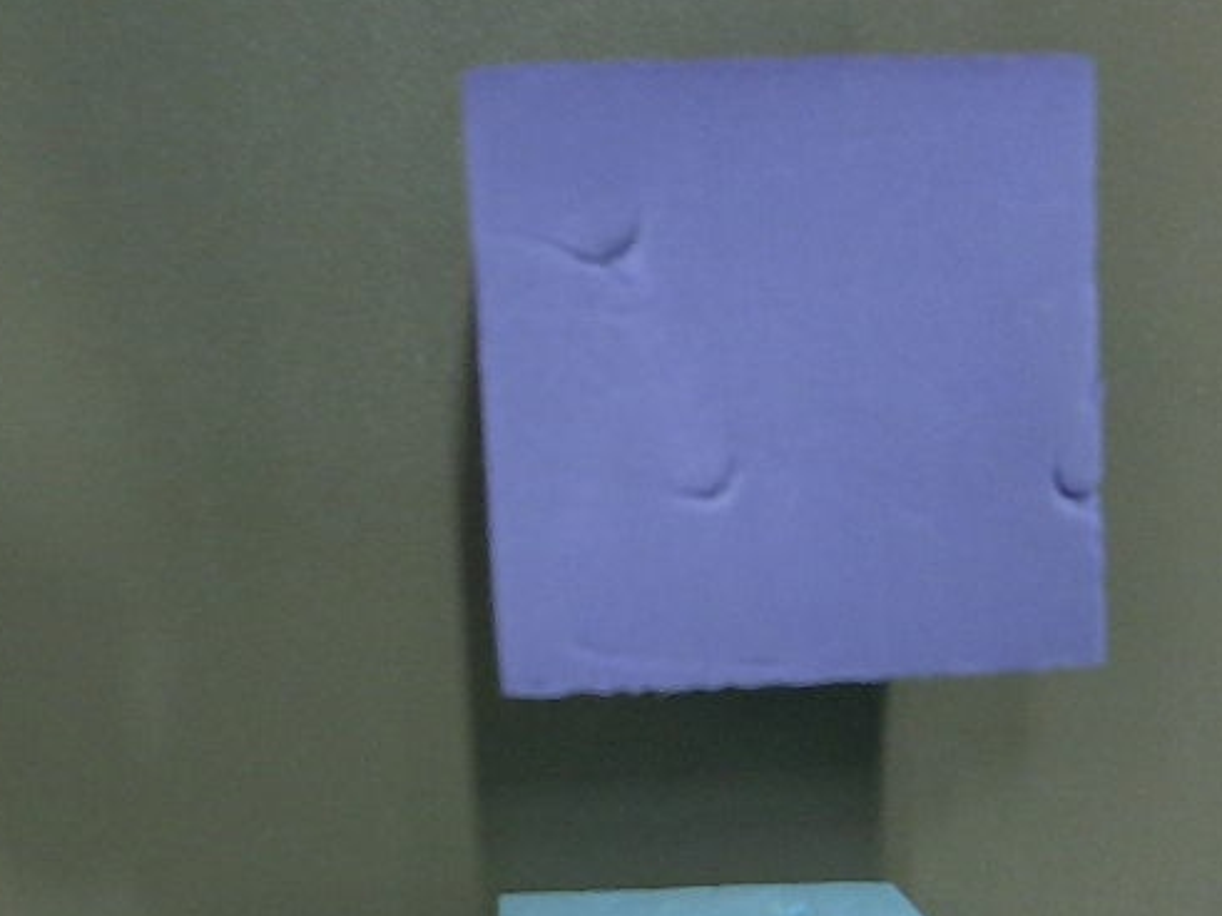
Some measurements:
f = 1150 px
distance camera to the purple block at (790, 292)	111 mm
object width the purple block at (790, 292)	60 mm
